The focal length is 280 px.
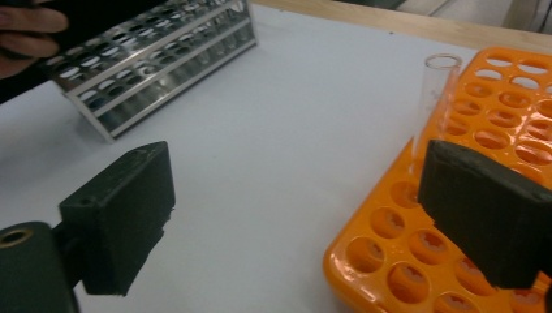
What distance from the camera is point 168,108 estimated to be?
347 millimetres

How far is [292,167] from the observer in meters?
0.255

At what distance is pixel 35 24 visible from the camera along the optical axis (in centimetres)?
24.8

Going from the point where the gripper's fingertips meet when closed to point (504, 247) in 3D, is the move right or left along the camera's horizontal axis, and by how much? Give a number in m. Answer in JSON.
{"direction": "right", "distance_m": 0.044}

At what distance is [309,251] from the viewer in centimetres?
20.2

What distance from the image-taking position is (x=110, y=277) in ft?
0.214

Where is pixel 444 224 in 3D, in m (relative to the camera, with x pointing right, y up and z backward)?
(0.050, -0.020, -0.083)

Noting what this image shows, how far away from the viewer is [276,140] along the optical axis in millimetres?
281

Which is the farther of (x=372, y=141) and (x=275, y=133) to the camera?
(x=275, y=133)

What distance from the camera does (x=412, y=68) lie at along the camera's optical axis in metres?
0.317

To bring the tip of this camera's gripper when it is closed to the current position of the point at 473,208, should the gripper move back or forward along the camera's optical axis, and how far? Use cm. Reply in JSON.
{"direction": "back", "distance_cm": 4.0}

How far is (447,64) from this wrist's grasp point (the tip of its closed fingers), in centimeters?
9.1

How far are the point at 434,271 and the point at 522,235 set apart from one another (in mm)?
86

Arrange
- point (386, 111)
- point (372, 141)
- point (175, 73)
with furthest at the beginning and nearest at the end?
point (175, 73) > point (386, 111) > point (372, 141)

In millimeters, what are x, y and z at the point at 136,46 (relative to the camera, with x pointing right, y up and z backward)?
(-153, 121, -309)

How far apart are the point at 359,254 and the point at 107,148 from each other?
0.296m

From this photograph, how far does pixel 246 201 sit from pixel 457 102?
0.585 ft

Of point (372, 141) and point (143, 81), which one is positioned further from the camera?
point (143, 81)

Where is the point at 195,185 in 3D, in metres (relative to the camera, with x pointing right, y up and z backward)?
(-0.073, -0.027, -0.261)

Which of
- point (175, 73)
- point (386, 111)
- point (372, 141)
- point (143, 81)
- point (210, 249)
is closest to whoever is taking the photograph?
point (210, 249)

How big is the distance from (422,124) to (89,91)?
0.310 meters

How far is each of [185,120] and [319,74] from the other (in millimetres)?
167

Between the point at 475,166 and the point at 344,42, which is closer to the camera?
the point at 475,166

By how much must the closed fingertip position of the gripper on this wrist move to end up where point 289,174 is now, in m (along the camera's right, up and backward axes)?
(0.004, -0.009, -0.138)

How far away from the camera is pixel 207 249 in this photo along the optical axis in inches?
8.53

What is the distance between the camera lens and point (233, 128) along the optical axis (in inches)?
11.96

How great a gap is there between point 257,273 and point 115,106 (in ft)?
0.795
